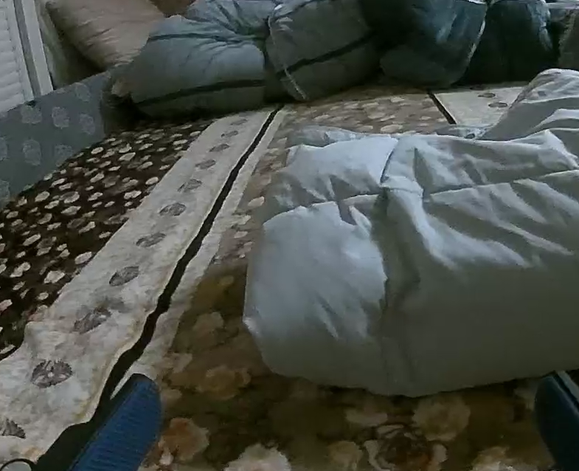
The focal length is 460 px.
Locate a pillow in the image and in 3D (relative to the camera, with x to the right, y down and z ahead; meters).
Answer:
(102, 22), at (-0.852, -0.939, 1.753)

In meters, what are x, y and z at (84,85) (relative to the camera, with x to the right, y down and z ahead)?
(-0.719, -0.516, 1.407)

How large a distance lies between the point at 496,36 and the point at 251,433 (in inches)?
48.62

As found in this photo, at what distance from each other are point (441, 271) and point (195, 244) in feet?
1.319

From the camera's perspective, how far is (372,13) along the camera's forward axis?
121.5 cm

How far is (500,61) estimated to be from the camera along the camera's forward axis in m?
1.127

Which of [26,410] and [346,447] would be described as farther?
[26,410]

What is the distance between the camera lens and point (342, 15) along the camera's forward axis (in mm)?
1269

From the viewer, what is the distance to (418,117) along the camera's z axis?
93.9 centimetres

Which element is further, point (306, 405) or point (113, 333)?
point (113, 333)

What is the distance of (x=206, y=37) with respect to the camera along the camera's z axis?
1.399 metres

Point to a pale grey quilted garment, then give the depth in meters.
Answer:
(551, 228), 0.261 meters

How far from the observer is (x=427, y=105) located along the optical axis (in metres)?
1.010

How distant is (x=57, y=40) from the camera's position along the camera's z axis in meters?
1.718

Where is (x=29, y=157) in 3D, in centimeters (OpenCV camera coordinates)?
(-72.9, -21.9, 111.2)

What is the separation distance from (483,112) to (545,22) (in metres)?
0.516

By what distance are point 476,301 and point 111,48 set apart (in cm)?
190.1

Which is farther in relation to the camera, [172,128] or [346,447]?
[172,128]

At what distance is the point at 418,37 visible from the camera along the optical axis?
1139mm
